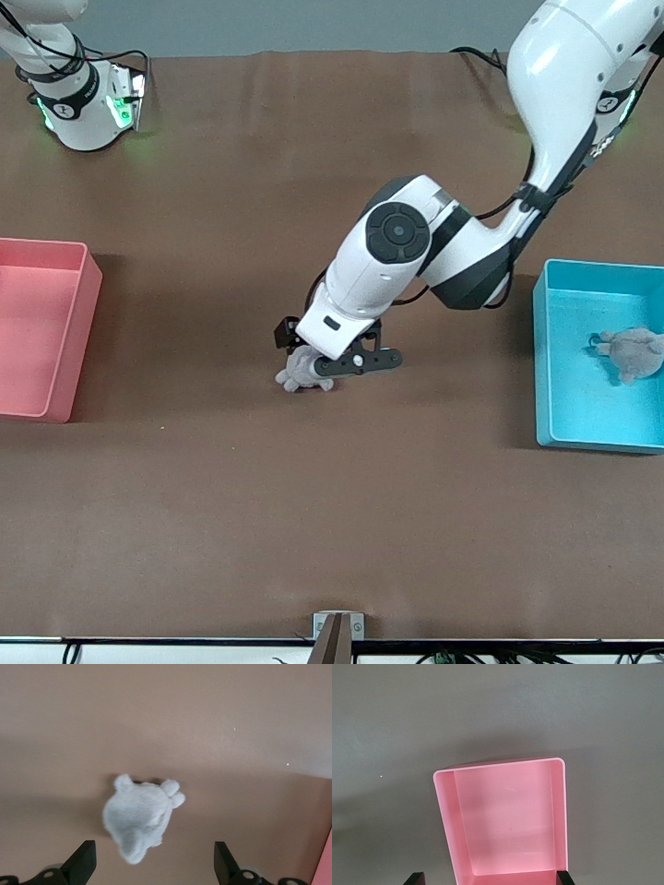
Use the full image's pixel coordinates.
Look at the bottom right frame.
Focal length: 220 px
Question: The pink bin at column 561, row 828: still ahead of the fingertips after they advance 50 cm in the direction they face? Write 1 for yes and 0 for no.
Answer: 0

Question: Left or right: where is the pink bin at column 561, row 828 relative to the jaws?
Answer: That's right.

